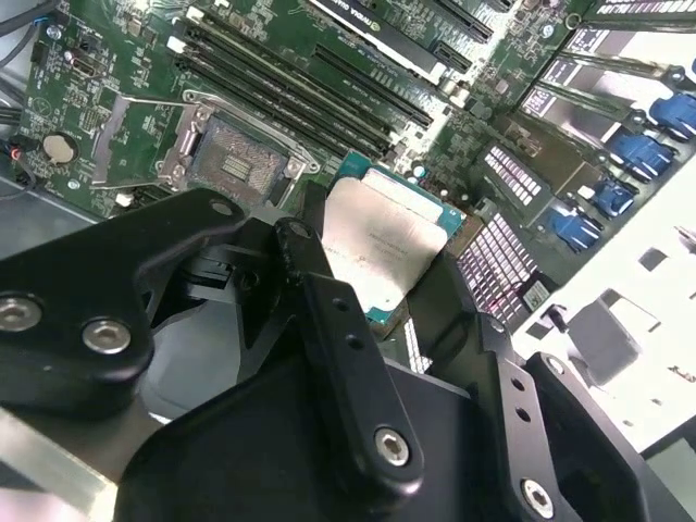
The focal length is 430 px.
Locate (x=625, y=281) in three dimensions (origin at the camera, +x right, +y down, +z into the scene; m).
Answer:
(0.241, 0.019, 0.367)

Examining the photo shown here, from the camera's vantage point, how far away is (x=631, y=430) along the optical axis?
47.1 centimetres

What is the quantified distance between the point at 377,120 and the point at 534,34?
0.110m

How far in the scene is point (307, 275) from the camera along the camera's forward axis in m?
0.091

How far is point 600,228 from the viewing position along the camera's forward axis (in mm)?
192

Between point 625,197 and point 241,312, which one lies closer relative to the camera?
point 241,312

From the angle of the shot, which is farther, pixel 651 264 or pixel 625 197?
pixel 651 264

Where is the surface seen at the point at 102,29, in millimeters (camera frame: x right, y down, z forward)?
(-154, -144, 268)

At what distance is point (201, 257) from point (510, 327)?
154 mm

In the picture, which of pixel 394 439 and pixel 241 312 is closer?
pixel 394 439

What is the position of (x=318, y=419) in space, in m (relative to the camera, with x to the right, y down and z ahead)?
(-0.005, 0.026, 0.070)

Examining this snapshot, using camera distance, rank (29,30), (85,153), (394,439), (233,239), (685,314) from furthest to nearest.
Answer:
(685,314), (85,153), (29,30), (233,239), (394,439)

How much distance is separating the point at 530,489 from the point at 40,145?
362mm

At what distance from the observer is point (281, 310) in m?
0.094

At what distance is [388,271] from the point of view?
15.0cm

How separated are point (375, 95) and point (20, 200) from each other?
0.261 m

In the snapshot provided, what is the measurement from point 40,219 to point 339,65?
23.3cm

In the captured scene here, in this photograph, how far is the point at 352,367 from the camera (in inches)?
2.86

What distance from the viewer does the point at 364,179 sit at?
136 mm

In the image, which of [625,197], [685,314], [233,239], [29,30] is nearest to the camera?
[233,239]

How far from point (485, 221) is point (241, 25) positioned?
0.203 meters

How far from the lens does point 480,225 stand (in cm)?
29.6

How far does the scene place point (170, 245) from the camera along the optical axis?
0.085 meters
